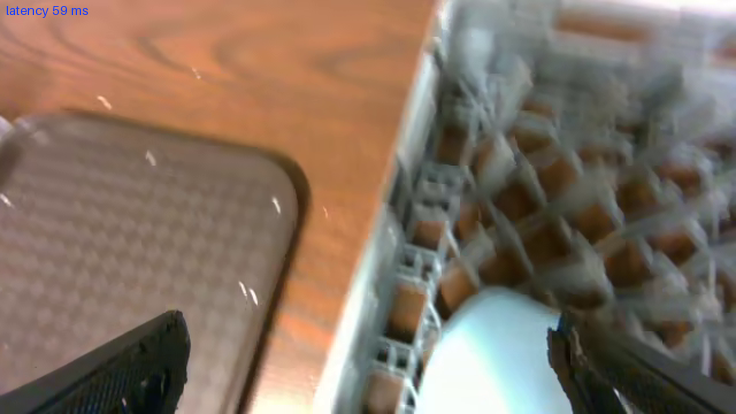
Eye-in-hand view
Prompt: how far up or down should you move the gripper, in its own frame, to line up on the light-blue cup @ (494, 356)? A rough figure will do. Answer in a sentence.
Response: The TCP, moving up or down in the tool frame to center on the light-blue cup @ (494, 356), needs to go 2 inches down.

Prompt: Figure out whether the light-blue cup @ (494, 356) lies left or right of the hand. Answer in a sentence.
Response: With respect to the fingers, the light-blue cup @ (494, 356) is located on the right.

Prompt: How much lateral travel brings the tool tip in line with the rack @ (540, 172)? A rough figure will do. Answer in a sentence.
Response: The horizontal offset in the image from the tool tip to the rack @ (540, 172) is 5 inches right.

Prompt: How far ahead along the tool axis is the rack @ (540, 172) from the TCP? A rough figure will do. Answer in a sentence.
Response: To be level with the rack @ (540, 172), the gripper must still advance 8 inches.

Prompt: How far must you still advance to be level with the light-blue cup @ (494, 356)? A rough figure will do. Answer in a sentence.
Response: Along the tool axis, the light-blue cup @ (494, 356) sits beyond the tool tip by 2 inches.

